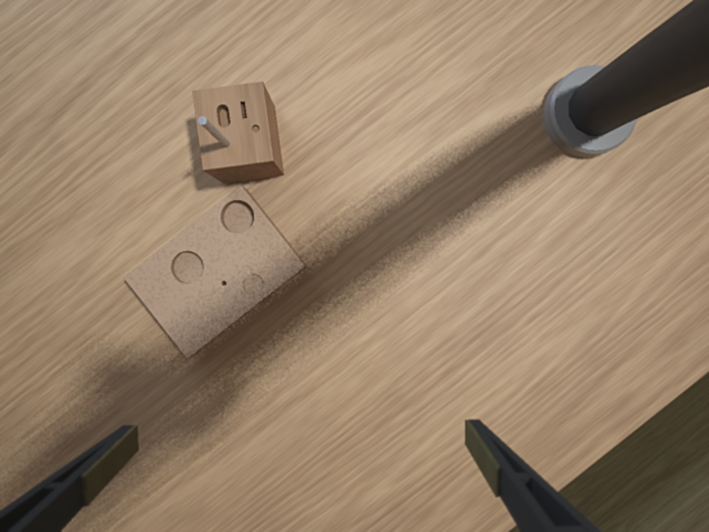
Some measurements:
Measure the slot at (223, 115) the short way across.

0.011 meters.

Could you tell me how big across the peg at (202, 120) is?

0.007 meters.

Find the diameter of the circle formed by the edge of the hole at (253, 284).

0.021 meters.

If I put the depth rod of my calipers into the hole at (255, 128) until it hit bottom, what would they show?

0.003 meters.

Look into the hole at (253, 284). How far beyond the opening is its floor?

0.003 meters.

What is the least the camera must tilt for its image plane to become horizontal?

0°.

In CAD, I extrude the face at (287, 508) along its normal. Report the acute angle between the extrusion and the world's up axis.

0°.

